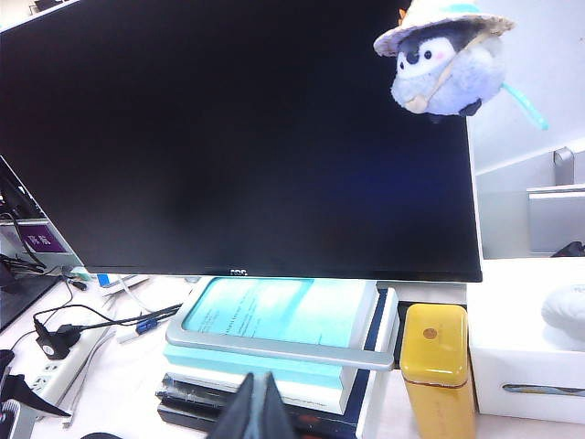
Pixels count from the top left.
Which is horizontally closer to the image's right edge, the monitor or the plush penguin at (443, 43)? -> the plush penguin
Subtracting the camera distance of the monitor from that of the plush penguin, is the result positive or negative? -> negative
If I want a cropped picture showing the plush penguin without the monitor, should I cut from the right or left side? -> left
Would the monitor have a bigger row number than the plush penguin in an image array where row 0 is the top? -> yes
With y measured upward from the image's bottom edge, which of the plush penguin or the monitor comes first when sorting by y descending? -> the plush penguin
